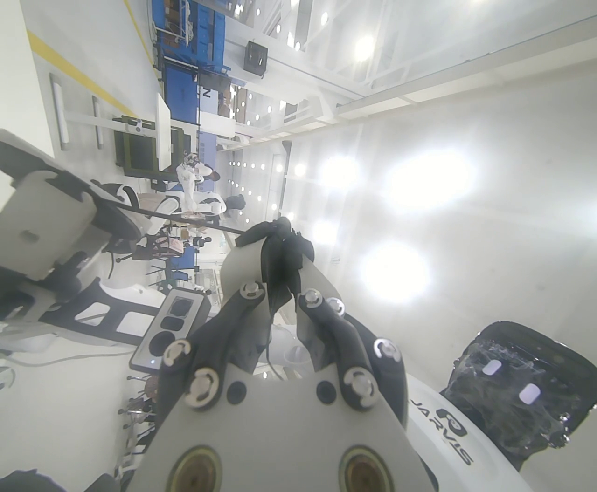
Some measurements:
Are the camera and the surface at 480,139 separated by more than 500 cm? No
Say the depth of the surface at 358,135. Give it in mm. The surface at 358,135 sits about 4808 mm away.
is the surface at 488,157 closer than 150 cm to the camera No
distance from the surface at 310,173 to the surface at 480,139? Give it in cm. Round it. It comes to 358 cm.
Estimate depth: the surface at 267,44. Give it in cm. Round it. Around 501 cm.
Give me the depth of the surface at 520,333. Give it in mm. Close to 420 mm.
